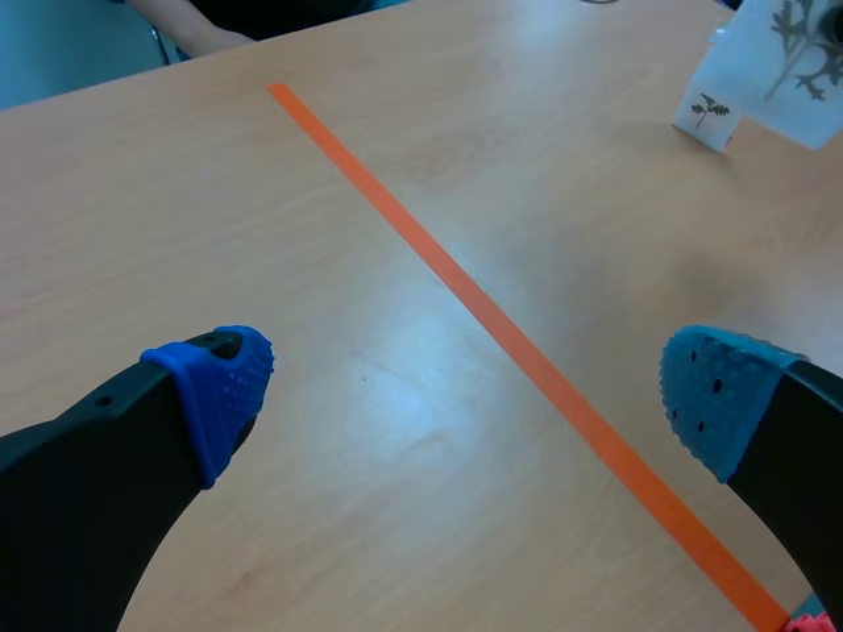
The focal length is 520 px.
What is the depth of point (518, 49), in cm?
58.2
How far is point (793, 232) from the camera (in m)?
0.43
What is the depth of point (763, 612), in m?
0.26
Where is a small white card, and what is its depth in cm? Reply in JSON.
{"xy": [706, 117], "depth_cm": 48.6}
